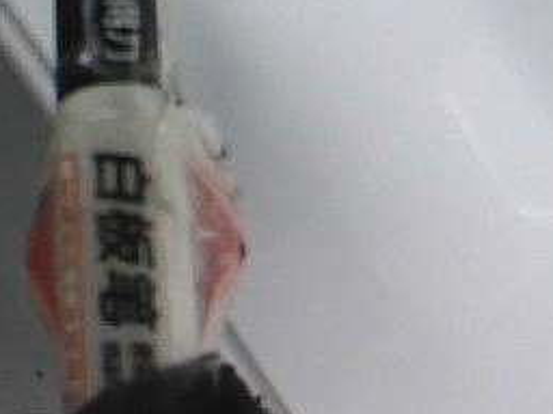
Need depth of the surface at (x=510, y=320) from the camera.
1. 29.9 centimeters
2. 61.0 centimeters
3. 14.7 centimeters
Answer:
1. 29.9 centimeters
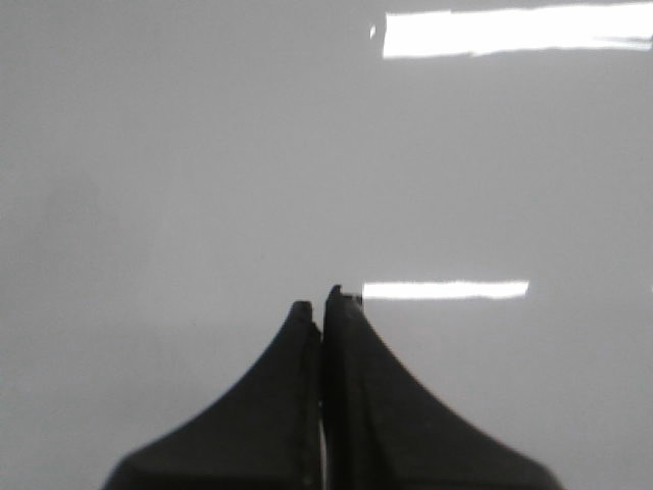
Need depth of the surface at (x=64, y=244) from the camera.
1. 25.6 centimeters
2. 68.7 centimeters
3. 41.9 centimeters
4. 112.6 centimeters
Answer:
3. 41.9 centimeters
